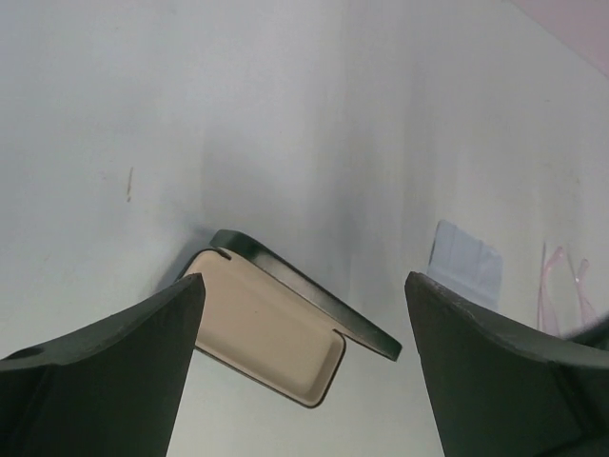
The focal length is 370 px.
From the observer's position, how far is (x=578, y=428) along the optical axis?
59mm

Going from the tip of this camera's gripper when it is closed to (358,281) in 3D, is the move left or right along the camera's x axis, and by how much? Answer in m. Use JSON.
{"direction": "right", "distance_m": 0.052}

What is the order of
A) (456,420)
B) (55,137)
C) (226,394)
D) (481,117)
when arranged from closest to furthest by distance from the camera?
(456,420)
(55,137)
(226,394)
(481,117)

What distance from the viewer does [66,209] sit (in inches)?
9.64

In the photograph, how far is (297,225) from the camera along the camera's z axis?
1.105 ft

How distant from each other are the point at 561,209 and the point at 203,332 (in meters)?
0.592

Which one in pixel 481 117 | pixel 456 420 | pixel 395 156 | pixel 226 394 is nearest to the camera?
pixel 456 420

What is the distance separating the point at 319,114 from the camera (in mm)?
358

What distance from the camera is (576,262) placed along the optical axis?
23.98 inches

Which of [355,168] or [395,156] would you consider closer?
[355,168]

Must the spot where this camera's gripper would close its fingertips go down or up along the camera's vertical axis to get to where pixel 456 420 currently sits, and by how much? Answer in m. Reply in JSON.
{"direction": "down", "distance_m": 0.034}

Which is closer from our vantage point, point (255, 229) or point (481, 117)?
point (255, 229)

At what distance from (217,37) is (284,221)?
0.537 feet

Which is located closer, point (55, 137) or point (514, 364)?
point (514, 364)

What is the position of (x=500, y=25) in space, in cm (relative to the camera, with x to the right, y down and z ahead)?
(28.0, -30.1, 53.7)

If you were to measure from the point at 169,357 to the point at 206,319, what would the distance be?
181 millimetres

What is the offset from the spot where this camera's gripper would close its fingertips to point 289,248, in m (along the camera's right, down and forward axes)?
(-0.014, -0.002, 0.182)

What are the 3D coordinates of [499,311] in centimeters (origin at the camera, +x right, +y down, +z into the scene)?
(25.3, 10.6, 48.9)

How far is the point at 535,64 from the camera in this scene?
0.582m

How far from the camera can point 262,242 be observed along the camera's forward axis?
1.042 ft

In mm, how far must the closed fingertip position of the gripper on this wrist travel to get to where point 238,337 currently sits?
175

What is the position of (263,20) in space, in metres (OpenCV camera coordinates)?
(-0.040, -0.190, 0.332)

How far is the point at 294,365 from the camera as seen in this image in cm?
32.6

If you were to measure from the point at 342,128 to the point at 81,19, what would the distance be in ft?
0.748

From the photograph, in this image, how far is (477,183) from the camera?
482 mm

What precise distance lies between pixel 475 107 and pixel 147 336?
0.512 metres

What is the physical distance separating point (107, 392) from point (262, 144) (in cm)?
26.8
